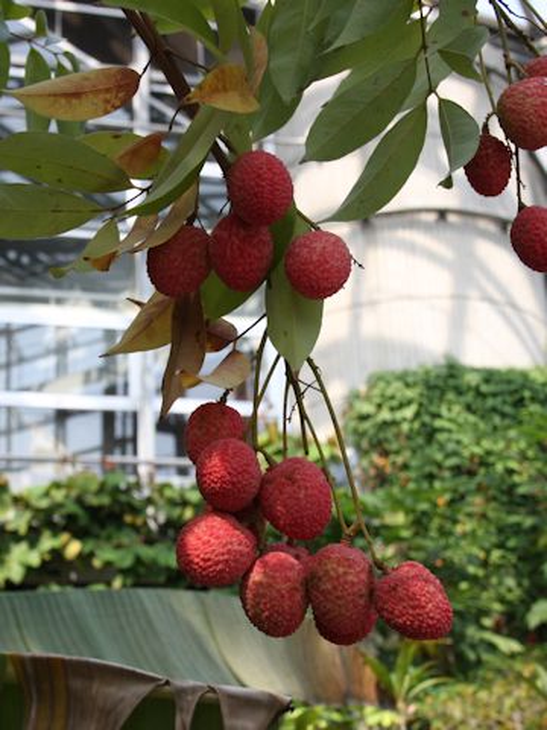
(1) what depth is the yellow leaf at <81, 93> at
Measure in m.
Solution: 0.608 meters
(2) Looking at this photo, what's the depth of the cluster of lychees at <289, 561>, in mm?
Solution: 579 millimeters
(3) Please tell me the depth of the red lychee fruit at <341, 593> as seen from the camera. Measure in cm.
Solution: 57.0 centimeters
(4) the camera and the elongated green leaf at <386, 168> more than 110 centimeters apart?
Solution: no
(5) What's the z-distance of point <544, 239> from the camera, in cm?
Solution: 61.0 centimeters
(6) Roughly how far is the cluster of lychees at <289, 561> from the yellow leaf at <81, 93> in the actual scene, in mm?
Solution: 192 millimeters
